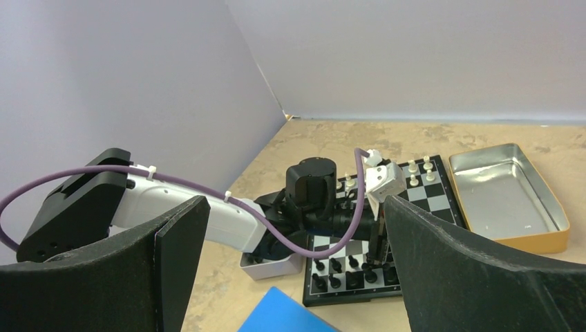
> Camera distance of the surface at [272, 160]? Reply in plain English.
I'd say 893mm.
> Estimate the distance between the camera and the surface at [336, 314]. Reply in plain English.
I'd estimate 485mm.
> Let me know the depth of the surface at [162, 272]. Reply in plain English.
Close to 100mm.
